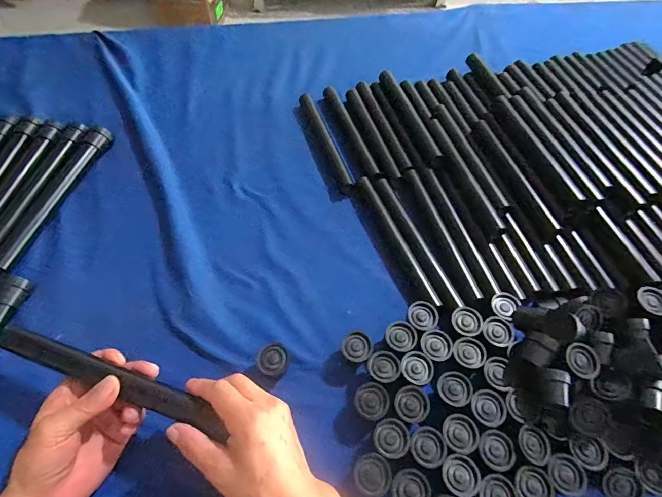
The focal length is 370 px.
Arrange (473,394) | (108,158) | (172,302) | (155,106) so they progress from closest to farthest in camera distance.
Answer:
(473,394)
(172,302)
(108,158)
(155,106)

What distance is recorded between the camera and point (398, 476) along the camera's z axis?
35.0cm

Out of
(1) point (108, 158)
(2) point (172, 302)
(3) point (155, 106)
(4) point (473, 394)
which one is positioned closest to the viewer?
(4) point (473, 394)

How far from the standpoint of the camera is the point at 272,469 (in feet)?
0.964

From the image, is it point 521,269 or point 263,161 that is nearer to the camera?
point 521,269

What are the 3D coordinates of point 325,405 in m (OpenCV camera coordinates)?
(-0.006, 0.170, 0.405)

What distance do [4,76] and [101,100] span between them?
184 millimetres

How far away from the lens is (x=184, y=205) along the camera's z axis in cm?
52.9

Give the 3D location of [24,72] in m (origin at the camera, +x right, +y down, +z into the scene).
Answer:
(-0.550, -0.315, 0.672)

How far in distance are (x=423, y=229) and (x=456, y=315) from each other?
13.8cm

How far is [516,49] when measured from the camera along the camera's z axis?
744 mm

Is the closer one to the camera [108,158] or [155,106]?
[108,158]

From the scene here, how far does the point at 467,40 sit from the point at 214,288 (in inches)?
28.32

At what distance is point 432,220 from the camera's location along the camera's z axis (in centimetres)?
53.3

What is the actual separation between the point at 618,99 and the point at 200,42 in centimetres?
76.9

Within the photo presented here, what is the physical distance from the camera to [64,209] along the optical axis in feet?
1.683

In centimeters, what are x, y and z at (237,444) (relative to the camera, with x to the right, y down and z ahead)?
(-7.4, 15.6, 29.7)

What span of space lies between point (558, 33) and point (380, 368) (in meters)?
0.815

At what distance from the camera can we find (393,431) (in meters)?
0.372

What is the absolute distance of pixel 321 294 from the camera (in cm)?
48.0

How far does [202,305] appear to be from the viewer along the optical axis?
46.9cm

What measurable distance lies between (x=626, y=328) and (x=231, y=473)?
414 mm

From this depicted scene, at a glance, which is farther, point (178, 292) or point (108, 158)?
point (108, 158)
